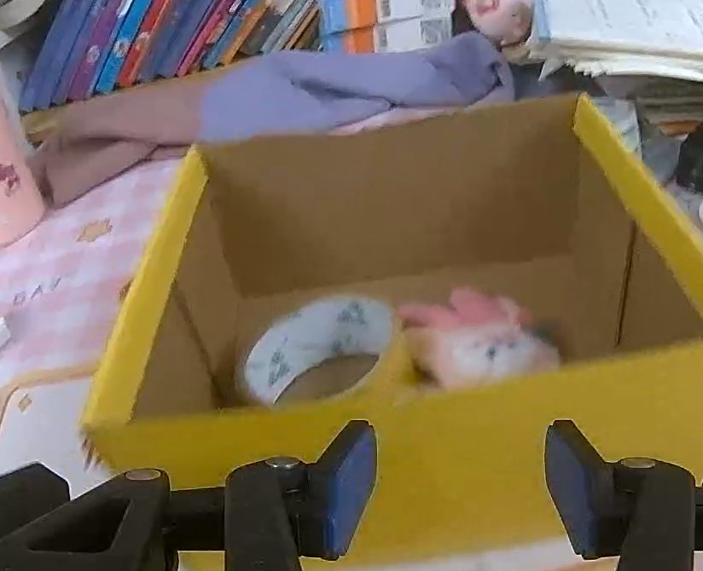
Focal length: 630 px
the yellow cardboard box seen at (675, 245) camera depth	24.6 cm.
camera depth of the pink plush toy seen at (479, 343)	33.3 cm.
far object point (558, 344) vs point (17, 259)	Point (17, 259).
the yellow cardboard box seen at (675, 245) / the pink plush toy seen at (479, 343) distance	12.2 cm.
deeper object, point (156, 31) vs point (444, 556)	Point (156, 31).
